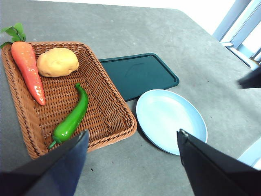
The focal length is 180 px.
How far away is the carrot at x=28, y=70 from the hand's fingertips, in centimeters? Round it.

35 cm

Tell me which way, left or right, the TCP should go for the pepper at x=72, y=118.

left

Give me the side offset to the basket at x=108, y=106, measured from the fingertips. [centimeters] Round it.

left 6 cm

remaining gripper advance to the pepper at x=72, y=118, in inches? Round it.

9 in

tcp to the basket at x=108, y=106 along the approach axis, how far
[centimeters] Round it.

28 cm

